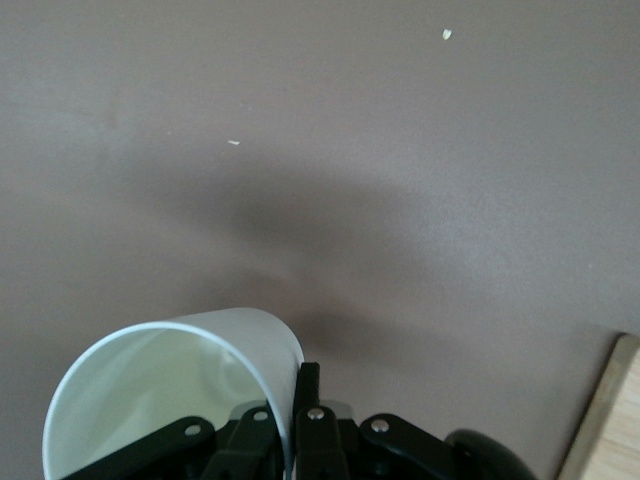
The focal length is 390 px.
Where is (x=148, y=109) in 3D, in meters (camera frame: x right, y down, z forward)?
(-0.100, -0.076, 0.221)

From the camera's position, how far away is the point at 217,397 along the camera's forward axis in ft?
0.64

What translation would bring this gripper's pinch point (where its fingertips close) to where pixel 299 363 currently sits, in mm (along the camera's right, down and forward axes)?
(1, -5, 9)

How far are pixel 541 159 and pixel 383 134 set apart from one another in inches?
3.23

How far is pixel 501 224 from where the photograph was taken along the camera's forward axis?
0.20 metres

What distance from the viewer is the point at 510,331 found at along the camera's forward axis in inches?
8.06

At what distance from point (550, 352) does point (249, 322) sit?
15.9 centimetres

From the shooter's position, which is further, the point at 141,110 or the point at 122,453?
the point at 141,110

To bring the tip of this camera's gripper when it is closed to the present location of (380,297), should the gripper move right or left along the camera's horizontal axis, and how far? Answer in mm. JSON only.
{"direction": "right", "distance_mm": 43}

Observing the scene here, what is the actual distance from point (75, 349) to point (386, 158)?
8.60 inches

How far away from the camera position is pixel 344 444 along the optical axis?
0.354ft

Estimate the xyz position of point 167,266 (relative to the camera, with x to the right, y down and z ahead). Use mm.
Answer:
(-90, 15, 225)

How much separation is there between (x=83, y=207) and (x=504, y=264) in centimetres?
24.2

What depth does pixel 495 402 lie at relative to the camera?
208 millimetres

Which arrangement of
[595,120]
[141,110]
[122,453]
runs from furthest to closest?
[141,110] > [595,120] > [122,453]

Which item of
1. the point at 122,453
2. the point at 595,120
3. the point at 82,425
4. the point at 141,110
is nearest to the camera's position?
the point at 122,453

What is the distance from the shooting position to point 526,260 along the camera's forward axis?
20.2cm

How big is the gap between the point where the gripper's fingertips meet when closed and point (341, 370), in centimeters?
5.9

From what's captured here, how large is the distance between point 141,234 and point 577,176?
0.24 metres

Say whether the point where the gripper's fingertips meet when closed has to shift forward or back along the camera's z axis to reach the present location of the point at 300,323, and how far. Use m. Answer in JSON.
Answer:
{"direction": "forward", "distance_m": 0.054}

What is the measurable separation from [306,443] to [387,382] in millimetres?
125

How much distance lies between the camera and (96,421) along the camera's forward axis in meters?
0.13

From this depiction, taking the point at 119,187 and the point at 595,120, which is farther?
the point at 119,187

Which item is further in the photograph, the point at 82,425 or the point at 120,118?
the point at 120,118

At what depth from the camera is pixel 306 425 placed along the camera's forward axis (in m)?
0.11

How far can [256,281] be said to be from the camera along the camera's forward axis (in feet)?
0.72

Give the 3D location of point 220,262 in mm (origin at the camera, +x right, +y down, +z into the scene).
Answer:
(-58, 12, 221)
